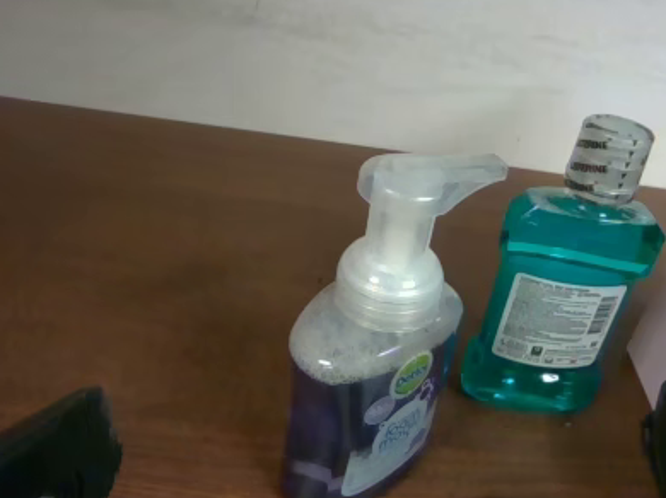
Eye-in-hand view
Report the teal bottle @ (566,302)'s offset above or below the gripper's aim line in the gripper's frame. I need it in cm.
8.7 down
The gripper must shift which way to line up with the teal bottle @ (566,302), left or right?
right
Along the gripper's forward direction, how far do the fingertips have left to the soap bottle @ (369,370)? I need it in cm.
8.8
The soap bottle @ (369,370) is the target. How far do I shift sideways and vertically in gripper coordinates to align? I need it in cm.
0.6 to the left, 6.8 down
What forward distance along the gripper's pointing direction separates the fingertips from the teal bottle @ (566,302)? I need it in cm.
15.9
